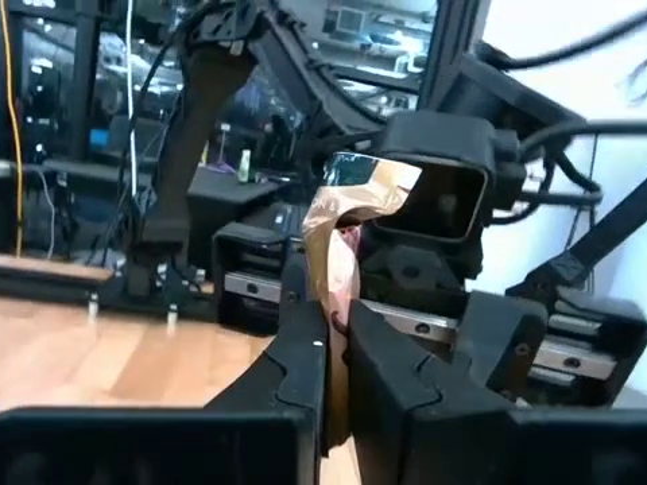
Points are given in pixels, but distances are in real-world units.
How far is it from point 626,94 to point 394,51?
2.021 meters

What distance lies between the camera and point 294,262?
0.628 feet

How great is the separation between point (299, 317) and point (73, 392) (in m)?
0.418

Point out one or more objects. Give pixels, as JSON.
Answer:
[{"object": "tan sachet", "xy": [333, 249]}]

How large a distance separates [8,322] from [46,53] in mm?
3042

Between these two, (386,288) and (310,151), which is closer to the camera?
(386,288)

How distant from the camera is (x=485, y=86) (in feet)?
0.778

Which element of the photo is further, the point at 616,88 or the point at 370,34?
the point at 370,34

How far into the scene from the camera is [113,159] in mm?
1005

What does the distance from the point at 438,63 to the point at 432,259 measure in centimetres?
48.3

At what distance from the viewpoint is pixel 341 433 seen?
91 mm

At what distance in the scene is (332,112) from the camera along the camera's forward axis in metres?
0.326

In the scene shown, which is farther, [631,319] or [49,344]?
[49,344]

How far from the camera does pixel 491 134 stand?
0.195 metres

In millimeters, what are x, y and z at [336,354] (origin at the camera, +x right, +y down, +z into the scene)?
(2, 23, 91)

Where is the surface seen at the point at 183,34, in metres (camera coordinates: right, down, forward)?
(-0.145, -0.216, 0.443)

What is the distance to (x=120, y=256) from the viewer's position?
589mm

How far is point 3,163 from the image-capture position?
189.8cm
